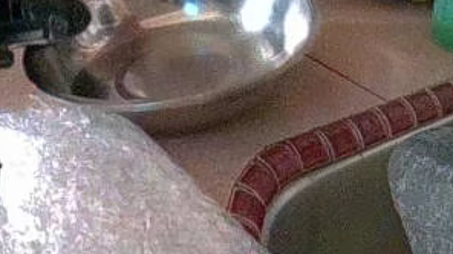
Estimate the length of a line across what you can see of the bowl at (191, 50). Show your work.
Real span ≈ 15.0 cm
Endpoints: (27, 71), (314, 35)
Span in the image = √((314 − 27)² + (71 − 35)²) = 289 px
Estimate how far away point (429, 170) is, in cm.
8.8
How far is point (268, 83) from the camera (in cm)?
30.4
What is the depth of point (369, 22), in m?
0.411
